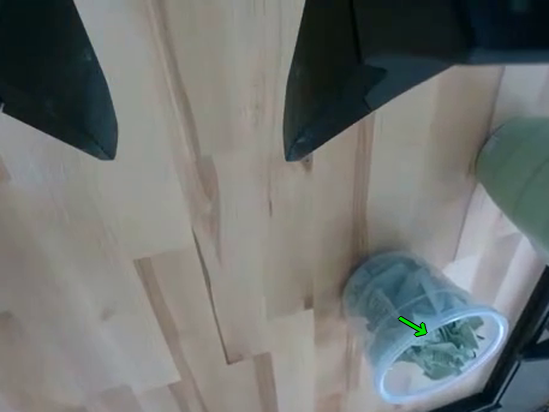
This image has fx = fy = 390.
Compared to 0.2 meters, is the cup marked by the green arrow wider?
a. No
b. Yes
a
